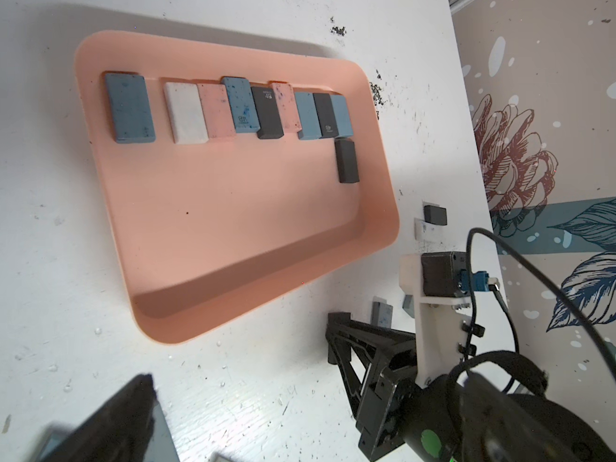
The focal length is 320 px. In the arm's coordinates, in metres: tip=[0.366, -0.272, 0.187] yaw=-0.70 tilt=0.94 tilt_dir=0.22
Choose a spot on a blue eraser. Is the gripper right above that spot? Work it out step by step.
Blue eraser: at (246, 123)
Going straight down, the gripper lands at: (168, 336)
Error right in the picture: about 0.055 m
Error up in the picture: about 0.158 m
Picture right, in the arm's axes = (cos(yaw), sin(yaw)) = (cos(-0.70), sin(-0.70)) = (0.765, -0.644)
Picture up, in the arm's axes = (-sin(yaw), cos(yaw)) = (0.644, 0.765)
Move = error right * picture right + error up * picture up = 0.055 * (0.765, -0.644) + 0.158 * (0.644, 0.765) = (0.144, 0.085) m
Goal = tip + move = (0.366, -0.272) + (0.144, 0.085) = (0.510, -0.187) m
Distance to move = sqrt(0.144^2 + 0.085^2) = 0.167 m
Lined up (within 0.02 m)? 0.167 >= 0.02, so no
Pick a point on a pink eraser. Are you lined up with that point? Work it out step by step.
Pink eraser: at (212, 92)
Going straight down, the gripper lands at: (168, 336)
Error right in the picture: about 0.024 m
Error up in the picture: about 0.175 m
Picture right, in the arm's axes = (cos(yaw), sin(yaw)) = (cos(-0.70), sin(-0.70)) = (0.765, -0.644)
Picture up, in the arm's axes = (-sin(yaw), cos(yaw)) = (0.644, 0.765)
Move = error right * picture right + error up * picture up = 0.024 * (0.765, -0.644) + 0.175 * (0.644, 0.765) = (0.131, 0.118) m
Goal = tip + move = (0.366, -0.272) + (0.131, 0.118) = (0.497, -0.154) m
Distance to move = sqrt(0.131^2 + 0.118^2) = 0.176 m
Lined up (within 0.02 m)? 0.176 >= 0.02, so no
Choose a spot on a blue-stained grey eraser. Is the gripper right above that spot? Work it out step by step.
Blue-stained grey eraser: at (127, 92)
Going straight down, the gripper lands at: (168, 336)
Error right in the picture: about -0.036 m
Error up in the picture: about 0.153 m
Picture right, in the arm's axes = (cos(yaw), sin(yaw)) = (cos(-0.70), sin(-0.70)) = (0.765, -0.644)
Picture up, in the arm's axes = (-sin(yaw), cos(yaw)) = (0.644, 0.765)
Move = error right * picture right + error up * picture up = -0.036 * (0.765, -0.644) + 0.153 * (0.644, 0.765) = (0.071, 0.140) m
Goal = tip + move = (0.366, -0.272) + (0.071, 0.140) = (0.437, -0.132) m
Distance to move = sqrt(0.071^2 + 0.140^2) = 0.157 m
Lined up (within 0.02 m)? 0.157 >= 0.02, so no
